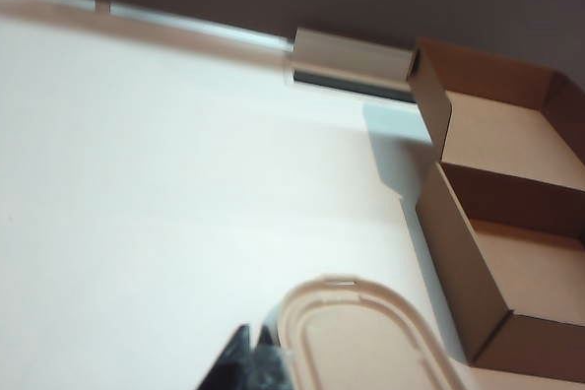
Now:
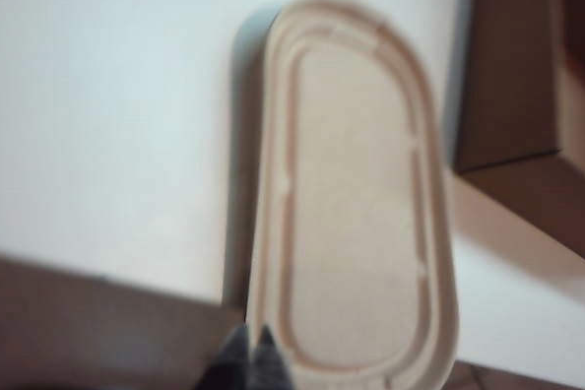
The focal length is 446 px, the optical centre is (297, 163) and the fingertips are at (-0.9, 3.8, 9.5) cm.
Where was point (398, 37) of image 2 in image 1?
[370, 285]
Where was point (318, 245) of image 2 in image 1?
out of view
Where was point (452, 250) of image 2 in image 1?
out of view
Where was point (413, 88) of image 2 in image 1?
[400, 313]
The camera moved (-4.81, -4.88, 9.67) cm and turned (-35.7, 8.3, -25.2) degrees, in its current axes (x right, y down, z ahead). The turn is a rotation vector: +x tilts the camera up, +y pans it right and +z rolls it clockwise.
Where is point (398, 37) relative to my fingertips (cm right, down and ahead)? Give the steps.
In image 1: (370, 285)
Lens distortion: small
With the camera's turn undone = (370, 285) rotated by (35.7, -8.3, 25.2) degrees = (309, 12)
Parallax in x = 309 − 398 = -89 px
Pixels from centre = 309 − 297 = 12 px
Depth = (focal length × move right − pixels from centre × move ahead) ÷ parallax = (446 × (-4.81) − 12 × 9.67) ÷ (-89) = (-2145.26 − 116.04) ÷ (-89) = -2261.3 ÷ (-89) = 25.4 cm
Right of the camera = (x − centre x) × depth ÷ focal length = (398 − 297) × 25.4 ÷ 446 = 5.8 cm
Down from the camera = (y − centre y) × depth ÷ focal length = (37 − 163) × 25.4 ÷ 446 = -7.2 cm
From the fingertips = (right, down, depth) − fingertips = (5.8, -7.2, 25.4) − (-0.9, 3.8, 9.5) = (6.7, -11.0, 15.9) cm
Between the fingers? no
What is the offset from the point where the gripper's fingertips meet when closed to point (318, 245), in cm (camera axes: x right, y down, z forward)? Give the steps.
In image 1: out of view, so can't triangulate
Depth ≈ 20.2 cm
Right of the camera = (x − centre x) × depth ÷ focal length = (318 − 297) × 20.2 ÷ 446 = 1.0 cm
Down from the camera = (y − centre y) × depth ÷ focal length = (245 − 163) × 20.2 ÷ 446 = 3.7 cm
From the fingertips = (right, down, depth) − fingertips = (1.0, 3.7, 20.2) − (-0.9, 3.8, 9.5) = (1.9, -0.1, 10.7) cm
Between the fingers? no
